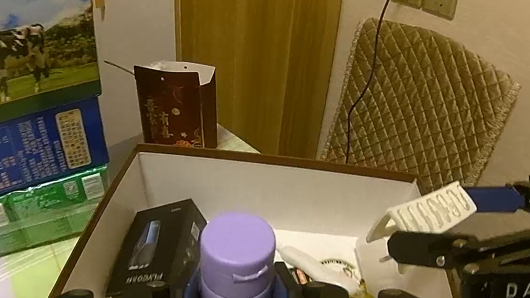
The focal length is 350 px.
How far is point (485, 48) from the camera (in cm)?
59.7
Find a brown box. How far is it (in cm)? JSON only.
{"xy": [175, 93], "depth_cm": 47.1}
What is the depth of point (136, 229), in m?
0.40
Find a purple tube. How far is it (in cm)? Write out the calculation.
Pixel: (238, 244)
Edge pixels: (200, 285), (271, 288)
Span in pixels = √((271 - 200)² + (288 - 285)²) = 71 px
True span ≈ 2.6 cm
Depth = focal length × true span / span in pixels = 350 × 2.6 / 71 = 12.8 cm
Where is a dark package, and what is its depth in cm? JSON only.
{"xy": [162, 242], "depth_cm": 36.2}
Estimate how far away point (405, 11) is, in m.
0.71
